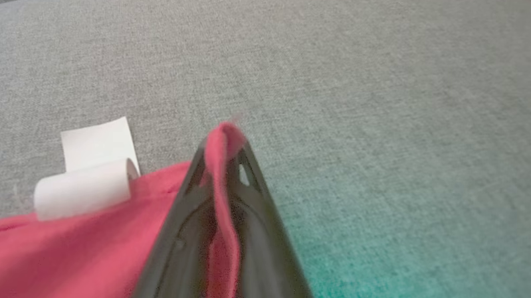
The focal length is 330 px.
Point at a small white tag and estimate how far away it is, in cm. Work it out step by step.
Location: (96, 144)
Edges: (65, 161), (132, 145)
Size in pixels = sqrt((132 - 65)**2 + (161 - 145)**2) = 69 px
Real size ~ 2.5 cm
Depth = focal length * real size / size in pixels = 330 * 2.5 / 69 = 12.0 cm
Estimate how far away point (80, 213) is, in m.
0.096
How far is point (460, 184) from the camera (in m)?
0.111
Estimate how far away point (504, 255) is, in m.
0.095
